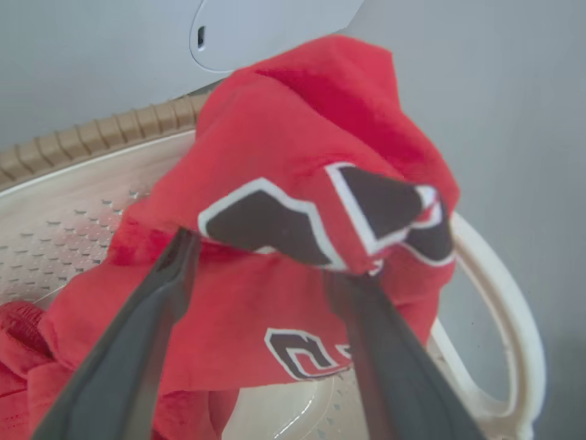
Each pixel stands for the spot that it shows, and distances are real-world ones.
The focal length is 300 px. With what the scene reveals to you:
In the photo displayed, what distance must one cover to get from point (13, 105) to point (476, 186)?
0.396 metres

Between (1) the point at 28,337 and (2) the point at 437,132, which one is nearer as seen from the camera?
(1) the point at 28,337

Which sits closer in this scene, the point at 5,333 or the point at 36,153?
the point at 36,153

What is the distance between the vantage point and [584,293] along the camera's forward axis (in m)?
0.352

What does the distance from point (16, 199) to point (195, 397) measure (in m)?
0.139

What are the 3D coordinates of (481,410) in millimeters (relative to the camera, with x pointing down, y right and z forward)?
(80, 79, 133)

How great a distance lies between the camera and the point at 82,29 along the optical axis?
13.0cm

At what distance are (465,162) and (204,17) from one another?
11.62 inches

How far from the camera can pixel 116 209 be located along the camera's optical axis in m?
0.150

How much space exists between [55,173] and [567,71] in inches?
21.95

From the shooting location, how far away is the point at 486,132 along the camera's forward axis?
35.0 centimetres

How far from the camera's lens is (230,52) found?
21.6 cm

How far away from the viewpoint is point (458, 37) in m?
0.362

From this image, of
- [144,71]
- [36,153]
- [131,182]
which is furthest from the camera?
[144,71]

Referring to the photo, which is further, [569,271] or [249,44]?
[569,271]

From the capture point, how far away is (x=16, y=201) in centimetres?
10.8

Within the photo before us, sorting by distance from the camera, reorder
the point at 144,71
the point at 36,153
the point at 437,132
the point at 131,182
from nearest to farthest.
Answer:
the point at 36,153
the point at 131,182
the point at 144,71
the point at 437,132

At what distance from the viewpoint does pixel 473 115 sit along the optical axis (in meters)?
0.350

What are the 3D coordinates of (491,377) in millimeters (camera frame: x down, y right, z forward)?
(155, 193, 310)

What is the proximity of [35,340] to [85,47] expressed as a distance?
6.41 inches

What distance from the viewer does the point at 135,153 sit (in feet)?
0.384

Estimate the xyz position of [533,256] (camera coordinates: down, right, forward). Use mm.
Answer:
(40, 258, 341)

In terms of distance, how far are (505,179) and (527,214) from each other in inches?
1.78
